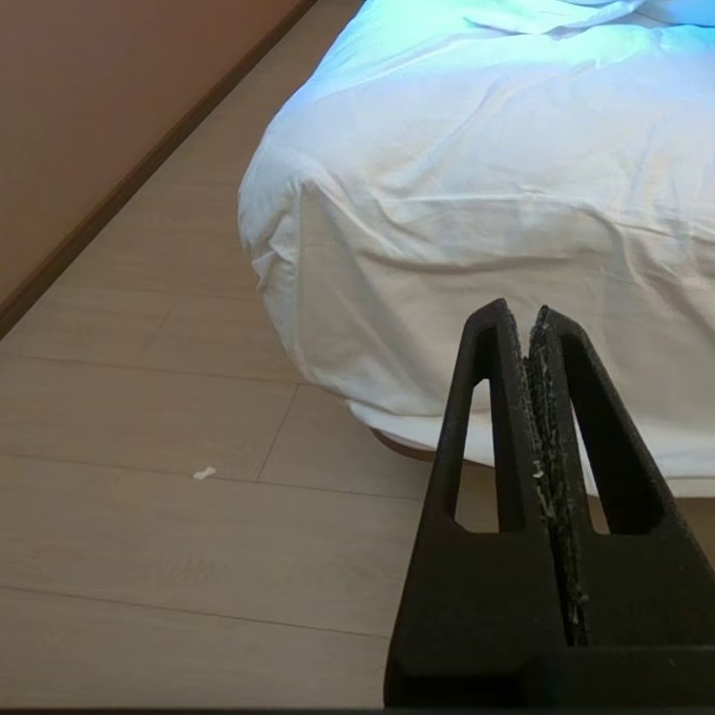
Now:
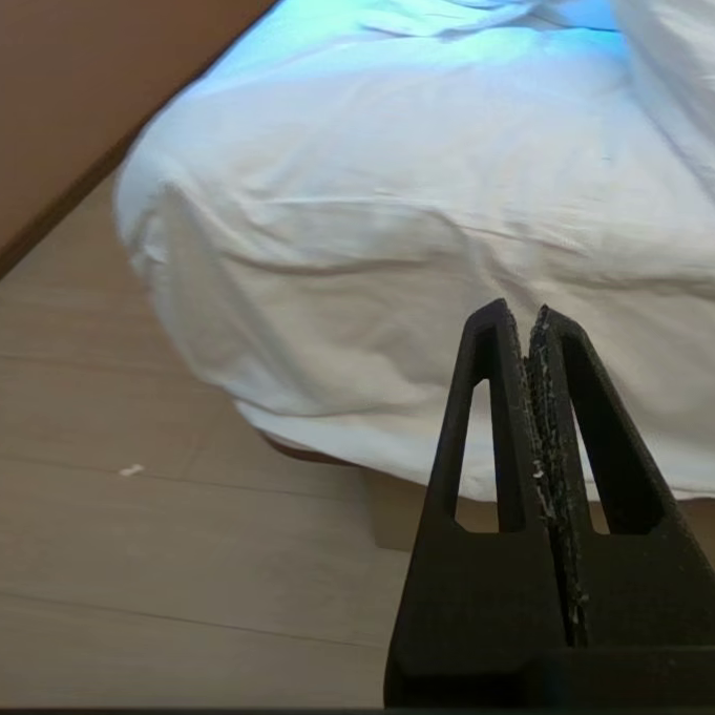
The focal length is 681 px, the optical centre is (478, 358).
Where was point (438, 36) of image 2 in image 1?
[549, 33]
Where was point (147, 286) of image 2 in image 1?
[266, 285]
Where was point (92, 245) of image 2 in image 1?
[142, 247]
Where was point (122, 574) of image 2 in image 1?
[206, 578]
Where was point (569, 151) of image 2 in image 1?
[714, 147]
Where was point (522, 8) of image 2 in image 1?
[630, 6]
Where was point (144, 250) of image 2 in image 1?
[272, 249]
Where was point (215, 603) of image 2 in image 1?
[304, 605]
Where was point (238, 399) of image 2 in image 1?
[351, 400]
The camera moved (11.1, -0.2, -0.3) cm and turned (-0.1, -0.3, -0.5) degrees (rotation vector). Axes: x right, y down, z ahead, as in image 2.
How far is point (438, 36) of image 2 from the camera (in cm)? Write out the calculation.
Match in image 1: (549, 33)
Lens distortion: small
Without the rotation = (549, 33) rotated by (0.1, 0.3, 0.5) degrees = (556, 32)
Shift in x = 556 - 438 = 118 px
Pixels from centre = 556 - 478 = 78 px
Depth = (focal length * move right - pixels from centre * move ahead) / shift = (681 * 11.1 - 78 * (-0.3)) / 118 = (7559.1 - (-23.4)) / 118 = 7582.5 / 118 = 64.3 cm
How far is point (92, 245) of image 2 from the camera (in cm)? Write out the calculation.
Match in image 1: (142, 247)
Lens distortion: small
Without the rotation = (142, 247) rotated by (0.1, 0.3, 0.5) degrees = (147, 243)
Shift in x = 147 - 92 = 55 px
Pixels from centre = 147 - 478 = -331 px
Depth = (focal length * move right - pixels from centre * move ahead) / shift = (681 * 11.1 - (-331) * (-0.3)) / 55 = (7559.1 - 99.3) / 55 = 7459.8 / 55 = 135.6 cm
